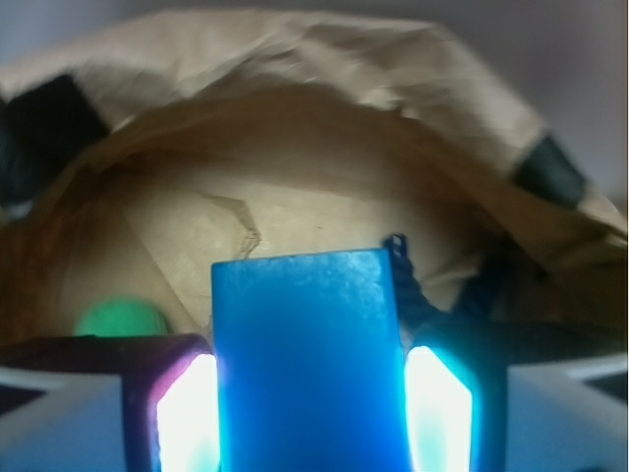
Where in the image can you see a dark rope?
[407, 279]

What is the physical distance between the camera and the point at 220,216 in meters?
0.174

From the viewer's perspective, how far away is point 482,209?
0.184 meters

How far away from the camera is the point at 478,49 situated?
18.4cm

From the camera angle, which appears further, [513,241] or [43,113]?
[513,241]

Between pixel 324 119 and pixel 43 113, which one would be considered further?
pixel 324 119

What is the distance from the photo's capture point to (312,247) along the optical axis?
0.586ft

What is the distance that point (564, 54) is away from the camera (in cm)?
18.3

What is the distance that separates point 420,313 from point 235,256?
0.327ft

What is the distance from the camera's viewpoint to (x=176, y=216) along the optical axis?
0.171m

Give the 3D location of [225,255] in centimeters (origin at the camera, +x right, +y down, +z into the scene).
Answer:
(-3.9, 0.8, 17.2)

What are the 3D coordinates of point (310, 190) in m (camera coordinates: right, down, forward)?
(0.006, -0.028, 0.179)

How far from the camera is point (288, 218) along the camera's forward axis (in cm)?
17.8

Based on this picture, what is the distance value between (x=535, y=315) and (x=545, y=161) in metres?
0.124

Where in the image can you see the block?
(307, 364)

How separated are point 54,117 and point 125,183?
3.86 inches

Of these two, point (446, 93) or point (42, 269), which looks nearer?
point (446, 93)

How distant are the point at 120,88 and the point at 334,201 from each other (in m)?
0.123

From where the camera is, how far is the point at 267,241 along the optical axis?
17.6 cm
